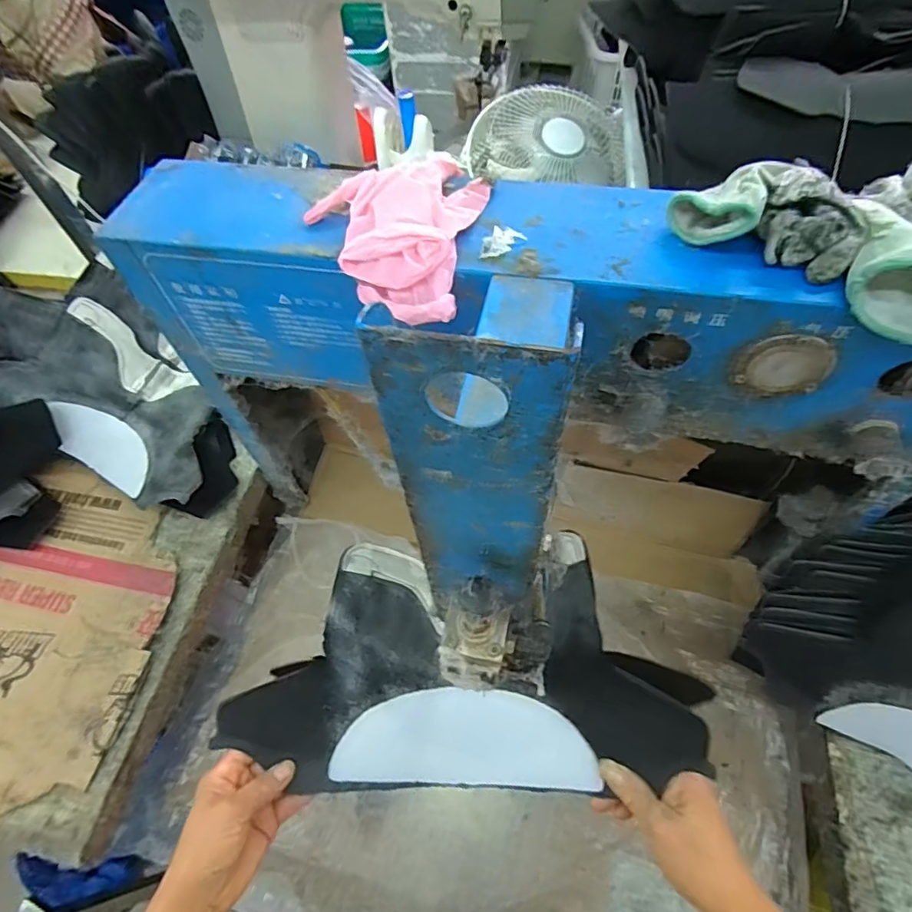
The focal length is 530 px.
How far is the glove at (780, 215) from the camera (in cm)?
33.4
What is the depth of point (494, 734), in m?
0.40
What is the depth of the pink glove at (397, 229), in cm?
38.2
